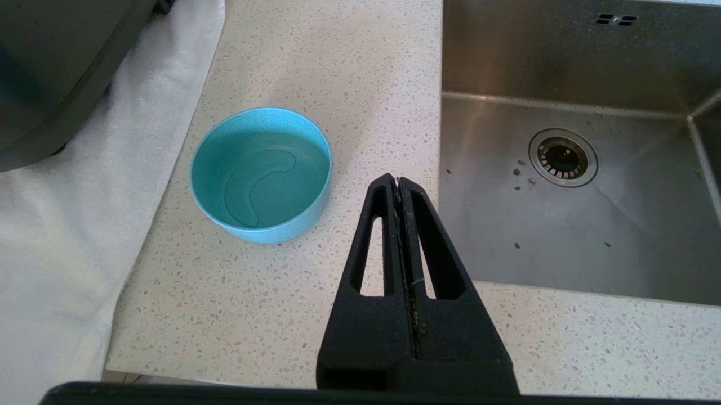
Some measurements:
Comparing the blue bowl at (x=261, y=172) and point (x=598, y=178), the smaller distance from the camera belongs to the blue bowl at (x=261, y=172).
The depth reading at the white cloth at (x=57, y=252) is 0.311 meters.
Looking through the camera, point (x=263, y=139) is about 0.327 meters away.
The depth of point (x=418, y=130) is 0.373 meters.
